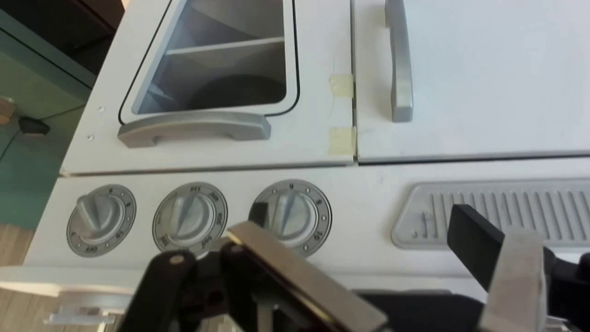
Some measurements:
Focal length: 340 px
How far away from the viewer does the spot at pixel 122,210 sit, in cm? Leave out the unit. 25.3
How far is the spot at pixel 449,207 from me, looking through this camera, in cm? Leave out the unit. 20.4
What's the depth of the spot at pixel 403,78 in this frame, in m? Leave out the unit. 0.227
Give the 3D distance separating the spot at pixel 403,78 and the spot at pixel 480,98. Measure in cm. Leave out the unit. 5.6
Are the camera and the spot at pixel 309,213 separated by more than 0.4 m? No
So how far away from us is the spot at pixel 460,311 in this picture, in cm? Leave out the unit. 8.8
